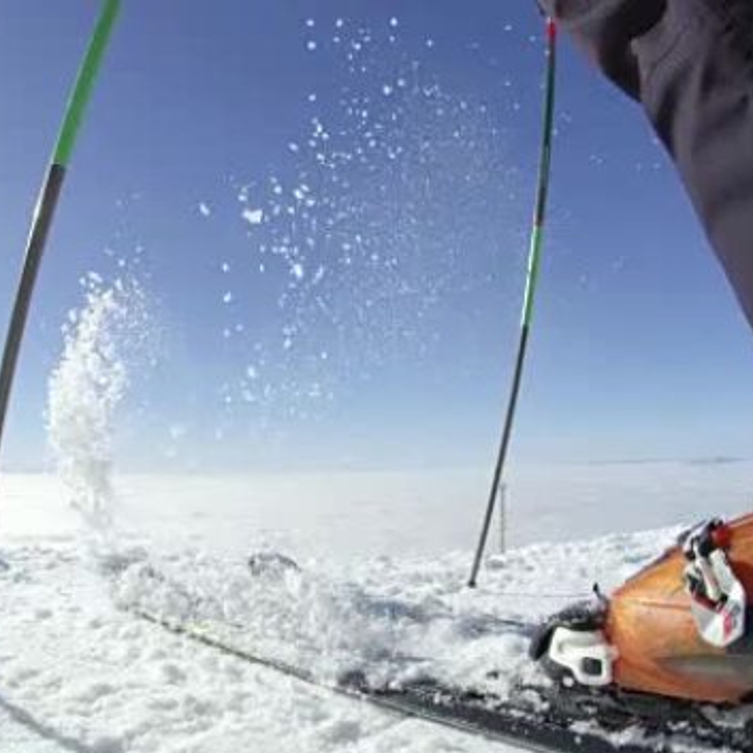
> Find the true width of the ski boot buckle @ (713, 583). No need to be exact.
3 centimeters
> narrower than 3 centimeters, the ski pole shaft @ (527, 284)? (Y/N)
Y
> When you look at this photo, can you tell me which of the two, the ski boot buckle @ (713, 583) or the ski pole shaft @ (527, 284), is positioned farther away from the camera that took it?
the ski pole shaft
